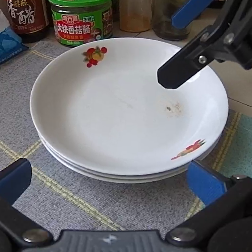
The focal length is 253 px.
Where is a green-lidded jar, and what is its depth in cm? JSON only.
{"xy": [81, 17], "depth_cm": 34.9}
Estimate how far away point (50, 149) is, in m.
0.19
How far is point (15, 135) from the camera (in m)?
0.25
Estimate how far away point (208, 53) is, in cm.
13.6
